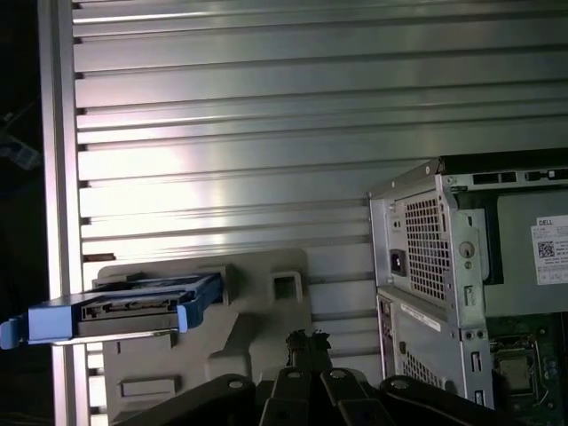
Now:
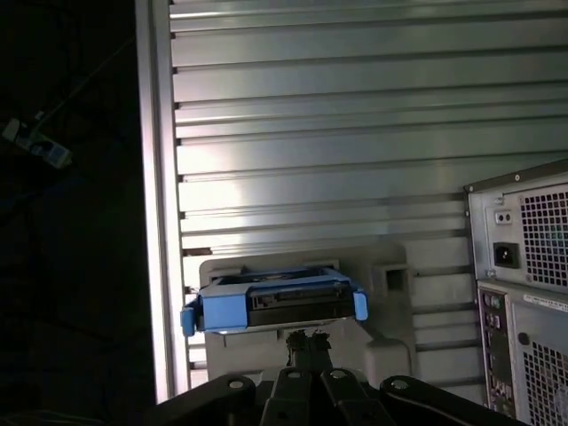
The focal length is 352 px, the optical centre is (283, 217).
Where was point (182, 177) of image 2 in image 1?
[86, 182]
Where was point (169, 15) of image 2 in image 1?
[73, 20]
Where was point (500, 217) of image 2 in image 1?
[395, 224]
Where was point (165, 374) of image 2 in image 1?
[63, 380]
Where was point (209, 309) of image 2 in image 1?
[33, 320]
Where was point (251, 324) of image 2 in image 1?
[79, 335]
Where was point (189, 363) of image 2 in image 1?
[88, 370]
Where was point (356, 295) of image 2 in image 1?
[179, 307]
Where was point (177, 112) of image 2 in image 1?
[80, 117]
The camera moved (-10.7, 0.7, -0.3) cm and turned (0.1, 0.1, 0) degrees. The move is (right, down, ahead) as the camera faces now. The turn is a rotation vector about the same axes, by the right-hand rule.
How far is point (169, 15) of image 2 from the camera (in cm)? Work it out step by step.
In image 1: (73, 20)
Lens distortion: small
Without the rotation = (73, 20) rotated by (-0.1, -0.1, 0) degrees = (72, 21)
Disparity in x = 72 - 169 = -97 px
Pixels from centre = 72 - 283 = -211 px
Depth = (focal length * move right - pixels from centre * move ahead) / disparity = (352 * (-10.7) - (-211) * (-0.3)) / (-97) = (-3766.4 - 63.3) / (-97) = -3829.7 / (-97) = 39.5 cm
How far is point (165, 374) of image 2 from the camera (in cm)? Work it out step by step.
In image 1: (63, 380)
Lens distortion: small
Without the rotation = (63, 380) rotated by (-0.1, -0.1, 0) degrees = (62, 381)
Disparity in x = 62 - 165 = -103 px
Pixels from centre = 62 - 283 = -221 px
Depth = (focal length * move right - pixels from centre * move ahead) / disparity = (352 * (-10.7) - (-221) * (-0.3)) / (-103) = (-3766.4 - 66.3) / (-103) = -3832.7 / (-103) = 37.2 cm
